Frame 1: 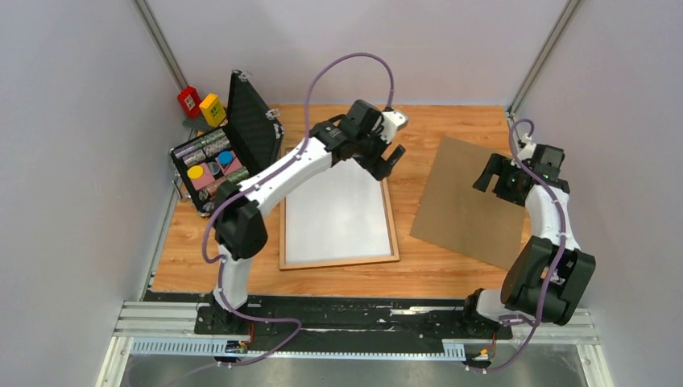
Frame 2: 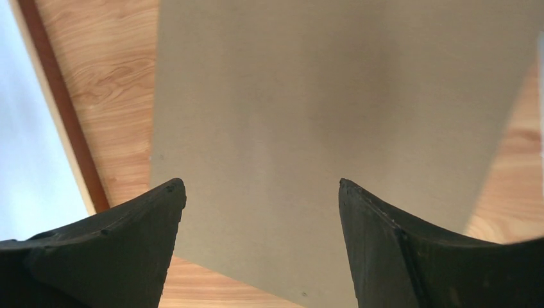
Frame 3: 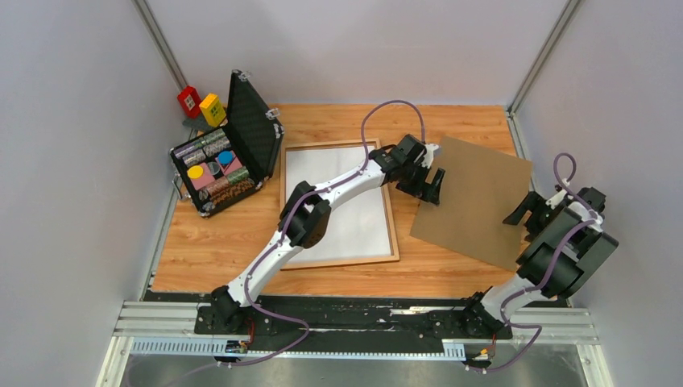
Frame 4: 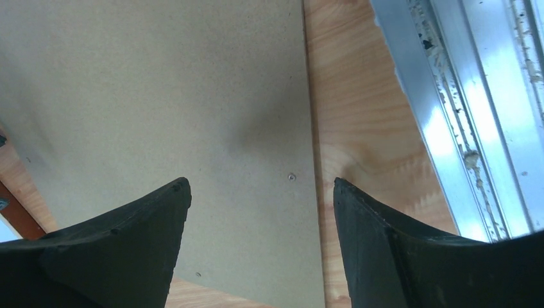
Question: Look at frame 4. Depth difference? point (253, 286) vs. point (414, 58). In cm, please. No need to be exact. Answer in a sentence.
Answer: It's 11 centimeters deeper.

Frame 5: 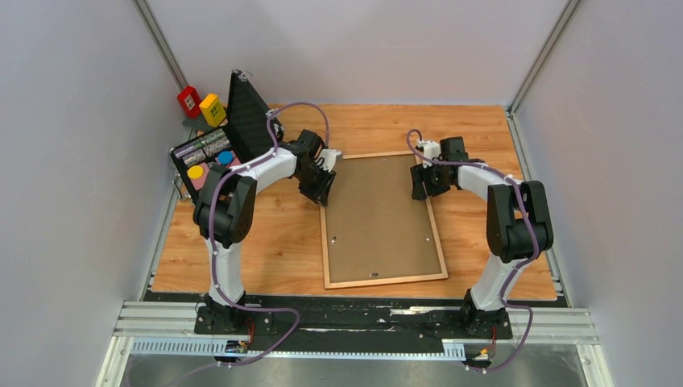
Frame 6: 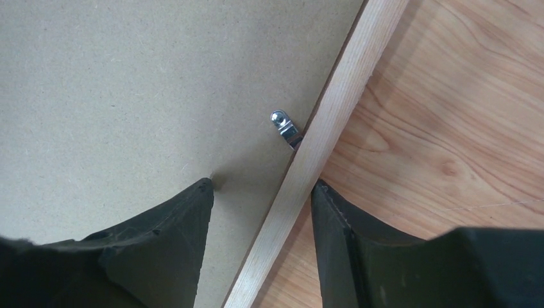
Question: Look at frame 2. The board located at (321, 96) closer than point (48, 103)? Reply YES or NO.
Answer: YES

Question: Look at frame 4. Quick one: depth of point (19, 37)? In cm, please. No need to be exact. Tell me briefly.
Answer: 20 centimeters.

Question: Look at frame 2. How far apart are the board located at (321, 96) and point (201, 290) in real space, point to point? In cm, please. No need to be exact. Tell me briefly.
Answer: approx 26 centimeters

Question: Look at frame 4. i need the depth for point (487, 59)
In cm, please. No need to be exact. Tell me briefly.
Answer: Close to 10 centimeters.

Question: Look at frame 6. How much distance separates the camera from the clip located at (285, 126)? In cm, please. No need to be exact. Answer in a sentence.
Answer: It's about 14 centimeters away.

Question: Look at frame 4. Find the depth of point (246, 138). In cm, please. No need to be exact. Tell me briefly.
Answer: Close to 16 centimeters.

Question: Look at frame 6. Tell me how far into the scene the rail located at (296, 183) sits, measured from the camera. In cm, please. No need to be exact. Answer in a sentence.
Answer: The camera is 13 centimeters from the rail located at (296, 183).

